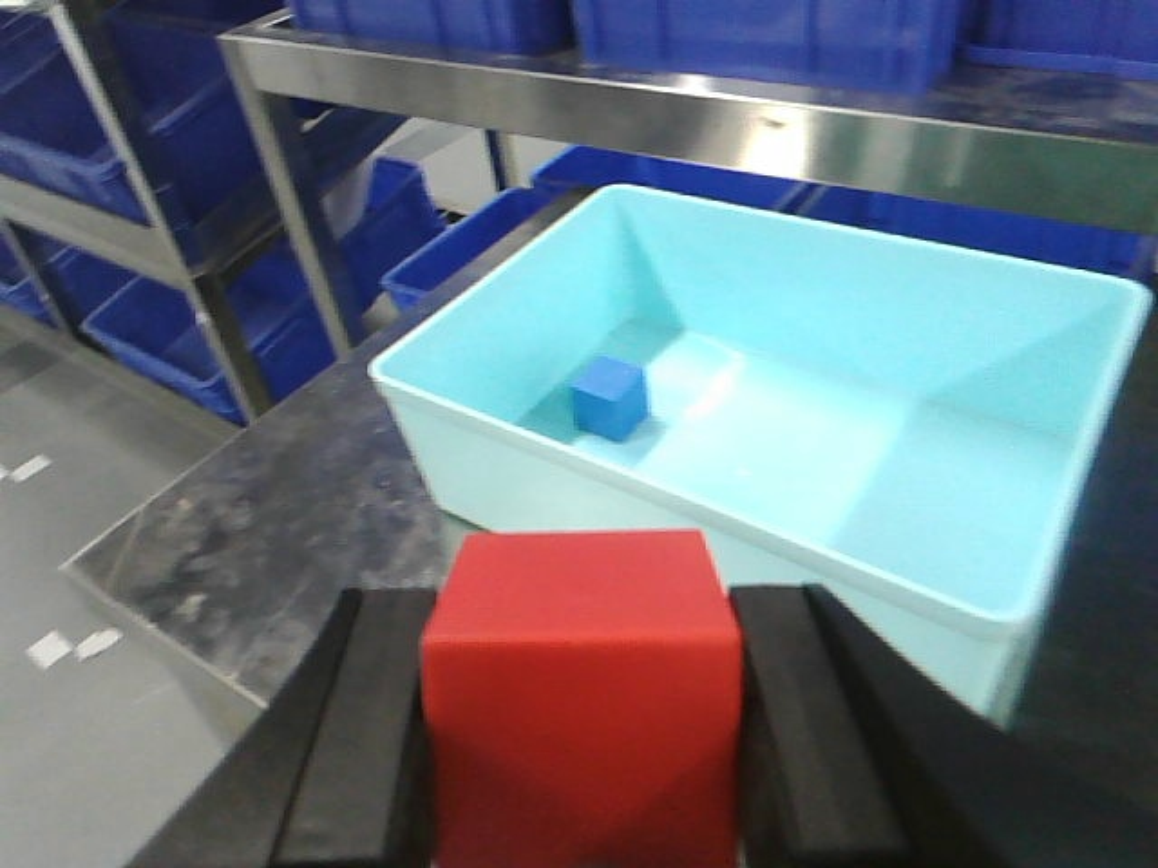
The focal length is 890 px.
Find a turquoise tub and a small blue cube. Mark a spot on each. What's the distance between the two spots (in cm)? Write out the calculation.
Turquoise tub: at (523, 478), depth ≈ 43.6 cm
Small blue cube: at (607, 400), depth ≈ 52.3 cm
Gap across the image ≈ 5.8 cm
Depth gap = 52.3 − 43.6 = 8.7 cm
Straight-line distance = √(gap across the image² + depth gap²) = √(5.8² + 8.7²) = 10.5 cm
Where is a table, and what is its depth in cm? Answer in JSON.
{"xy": [272, 523], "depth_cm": 52.9}
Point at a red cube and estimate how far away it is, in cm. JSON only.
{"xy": [585, 697], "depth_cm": 9.4}
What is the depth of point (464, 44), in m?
0.861
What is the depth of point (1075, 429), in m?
0.497
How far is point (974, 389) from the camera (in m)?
0.520
